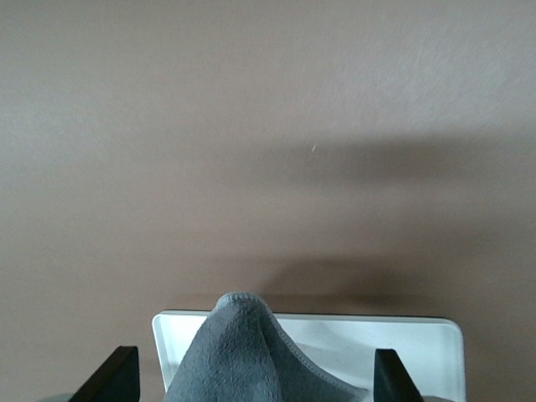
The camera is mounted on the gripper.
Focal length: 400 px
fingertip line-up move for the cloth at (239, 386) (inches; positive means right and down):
(-0.5, +1.2)
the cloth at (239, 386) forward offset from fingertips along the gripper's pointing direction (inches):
1.2
